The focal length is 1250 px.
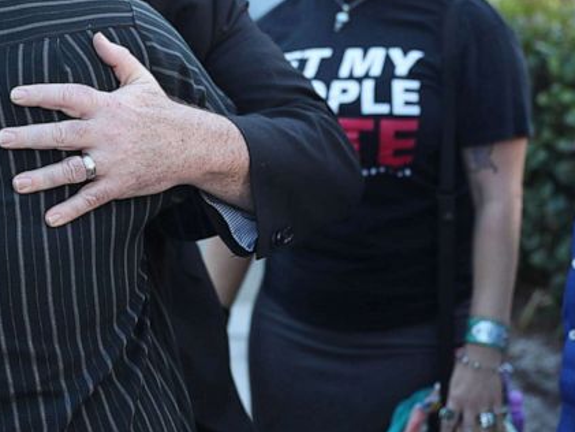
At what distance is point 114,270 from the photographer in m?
1.58

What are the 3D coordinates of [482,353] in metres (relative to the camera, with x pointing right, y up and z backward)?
(0.41, -0.28, -2.66)

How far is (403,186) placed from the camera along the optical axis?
277 cm

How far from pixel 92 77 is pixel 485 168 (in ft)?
4.47

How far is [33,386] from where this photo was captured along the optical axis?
59.5 inches

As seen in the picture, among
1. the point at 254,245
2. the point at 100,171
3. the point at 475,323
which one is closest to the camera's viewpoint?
the point at 100,171

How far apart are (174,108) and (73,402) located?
1.28ft

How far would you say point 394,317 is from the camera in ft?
9.22

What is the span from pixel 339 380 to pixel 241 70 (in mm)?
1081

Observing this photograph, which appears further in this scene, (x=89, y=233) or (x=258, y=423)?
(x=258, y=423)

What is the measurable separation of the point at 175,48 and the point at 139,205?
0.23 metres

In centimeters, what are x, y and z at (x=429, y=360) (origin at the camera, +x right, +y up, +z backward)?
(31, -32, -280)

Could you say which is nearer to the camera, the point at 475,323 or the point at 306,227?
the point at 306,227

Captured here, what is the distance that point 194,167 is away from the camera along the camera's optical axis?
164 centimetres

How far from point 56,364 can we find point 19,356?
2.0 inches

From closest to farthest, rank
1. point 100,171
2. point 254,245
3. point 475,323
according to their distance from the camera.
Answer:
point 100,171, point 254,245, point 475,323

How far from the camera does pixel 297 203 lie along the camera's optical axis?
70.1 inches

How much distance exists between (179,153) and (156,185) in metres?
0.05

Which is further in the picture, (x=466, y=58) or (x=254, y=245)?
(x=466, y=58)

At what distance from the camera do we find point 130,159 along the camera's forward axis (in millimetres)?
1536

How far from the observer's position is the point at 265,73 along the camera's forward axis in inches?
76.4

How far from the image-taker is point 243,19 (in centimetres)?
202

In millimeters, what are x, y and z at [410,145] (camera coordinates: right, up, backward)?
(267, 153, -2736)
